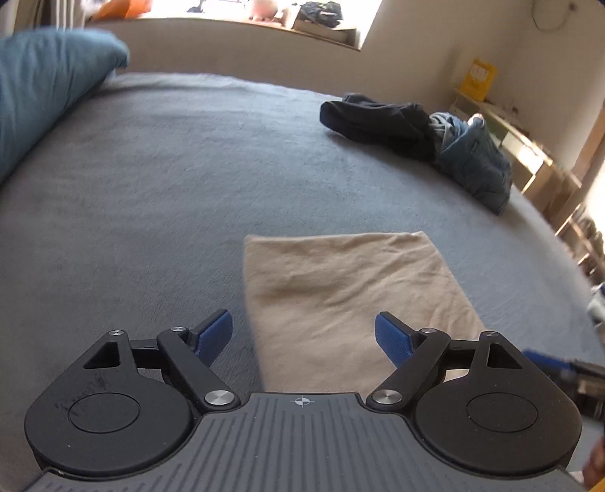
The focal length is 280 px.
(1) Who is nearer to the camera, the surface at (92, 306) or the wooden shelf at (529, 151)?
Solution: surface at (92, 306)
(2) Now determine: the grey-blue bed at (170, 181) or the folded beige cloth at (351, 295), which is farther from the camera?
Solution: grey-blue bed
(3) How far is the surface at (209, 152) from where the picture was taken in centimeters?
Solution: 36.5
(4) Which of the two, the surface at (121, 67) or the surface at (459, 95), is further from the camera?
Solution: surface at (459, 95)
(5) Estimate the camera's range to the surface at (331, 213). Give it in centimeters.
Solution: 34.3
